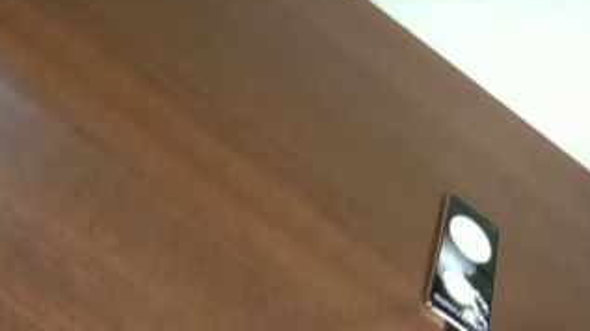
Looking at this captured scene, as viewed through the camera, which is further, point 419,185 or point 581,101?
point 581,101

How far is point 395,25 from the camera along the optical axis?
0.87m

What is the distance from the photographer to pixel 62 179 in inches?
17.04

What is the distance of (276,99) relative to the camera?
0.62m

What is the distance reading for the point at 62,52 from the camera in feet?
1.65

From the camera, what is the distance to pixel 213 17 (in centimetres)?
64.7

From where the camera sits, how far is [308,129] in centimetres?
62.4

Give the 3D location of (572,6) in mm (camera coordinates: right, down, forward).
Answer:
(357, -206, 801)

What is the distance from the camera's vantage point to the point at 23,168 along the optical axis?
0.42 m

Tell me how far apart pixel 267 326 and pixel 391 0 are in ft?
1.84

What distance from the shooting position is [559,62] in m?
0.85

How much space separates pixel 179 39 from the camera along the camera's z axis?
597 mm

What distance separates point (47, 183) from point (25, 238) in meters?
0.05

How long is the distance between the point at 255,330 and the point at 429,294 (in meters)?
0.20

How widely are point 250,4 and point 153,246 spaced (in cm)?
36.1

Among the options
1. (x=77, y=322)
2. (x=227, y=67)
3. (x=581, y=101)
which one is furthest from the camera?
(x=581, y=101)

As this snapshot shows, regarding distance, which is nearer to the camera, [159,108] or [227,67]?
[159,108]

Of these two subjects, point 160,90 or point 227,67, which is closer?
point 160,90

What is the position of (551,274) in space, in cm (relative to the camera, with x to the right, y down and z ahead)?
(29.4, 12.5, 71.5)

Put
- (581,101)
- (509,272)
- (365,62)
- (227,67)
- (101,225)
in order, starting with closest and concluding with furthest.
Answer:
(101,225) < (227,67) < (509,272) < (365,62) < (581,101)

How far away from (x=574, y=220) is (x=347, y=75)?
368 mm

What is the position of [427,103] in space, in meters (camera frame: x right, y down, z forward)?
(0.168, -0.080, 0.789)

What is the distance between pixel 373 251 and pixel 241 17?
29.9 cm
